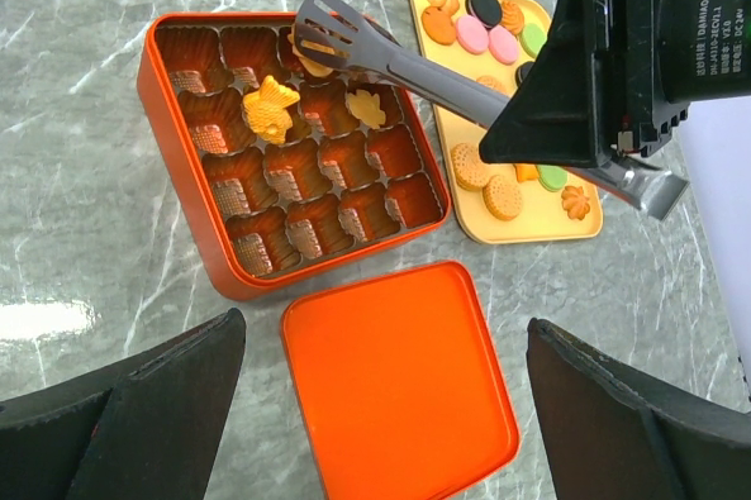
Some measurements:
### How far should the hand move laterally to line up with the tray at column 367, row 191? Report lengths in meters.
left 0.025 meters

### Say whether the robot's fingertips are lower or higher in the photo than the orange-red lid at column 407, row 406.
higher

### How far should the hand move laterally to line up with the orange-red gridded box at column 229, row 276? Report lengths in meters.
left 0.104 meters

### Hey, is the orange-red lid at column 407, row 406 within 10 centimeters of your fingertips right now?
nope

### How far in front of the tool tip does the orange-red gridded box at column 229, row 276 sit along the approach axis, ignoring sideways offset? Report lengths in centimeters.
11.0 centimeters

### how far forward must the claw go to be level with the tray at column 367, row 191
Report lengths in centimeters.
21.1 centimeters

